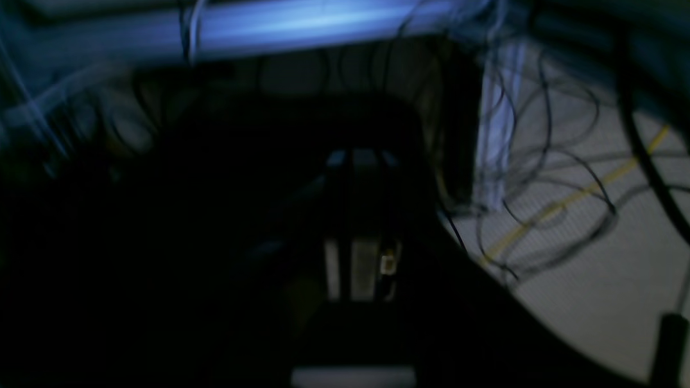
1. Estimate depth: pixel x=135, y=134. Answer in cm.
The estimated depth of pixel x=135, y=134 from the camera is 71.6 cm.
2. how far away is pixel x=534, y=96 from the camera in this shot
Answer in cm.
Pixel x=534, y=96 is at a depth of 63.9 cm.
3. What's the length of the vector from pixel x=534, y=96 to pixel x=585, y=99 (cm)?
Measured in 3D, the distance from pixel x=534, y=96 to pixel x=585, y=99 is 9.5 cm.
